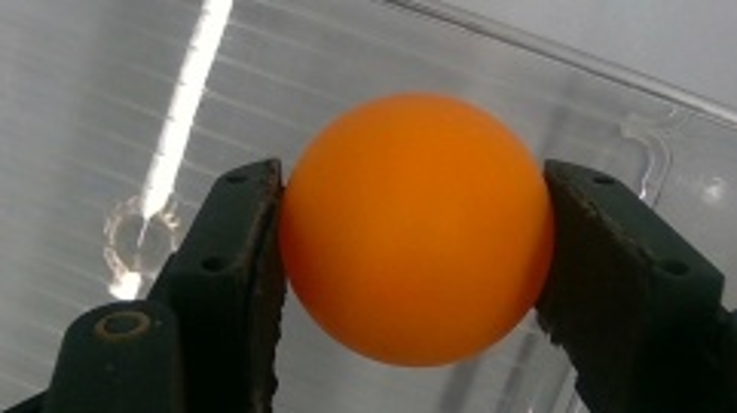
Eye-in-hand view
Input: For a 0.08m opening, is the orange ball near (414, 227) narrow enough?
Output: Yes.
